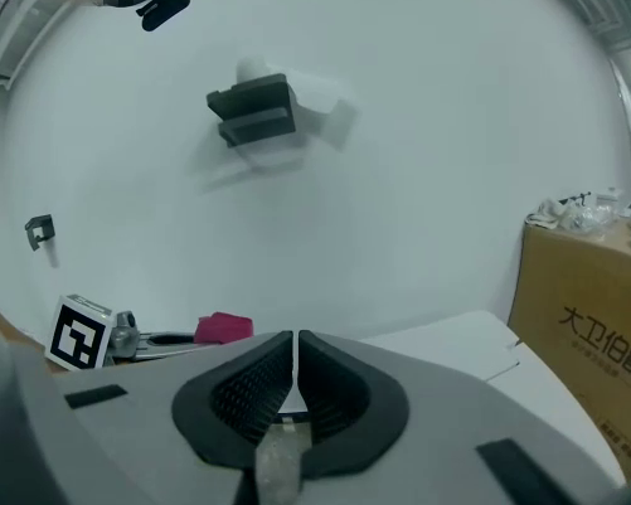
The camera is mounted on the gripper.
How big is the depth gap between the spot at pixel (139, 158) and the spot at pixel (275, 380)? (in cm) 27.4 cm.
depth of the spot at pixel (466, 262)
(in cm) 48.7 cm.
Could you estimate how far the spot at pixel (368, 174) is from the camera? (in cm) 41.3 cm.
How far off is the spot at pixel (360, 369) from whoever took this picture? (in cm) 7.0 cm.
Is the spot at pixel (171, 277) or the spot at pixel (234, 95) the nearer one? The spot at pixel (234, 95).
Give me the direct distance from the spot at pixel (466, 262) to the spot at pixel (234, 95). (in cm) 70.9 cm.
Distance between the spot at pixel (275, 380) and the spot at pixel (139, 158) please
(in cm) 62.7 cm.
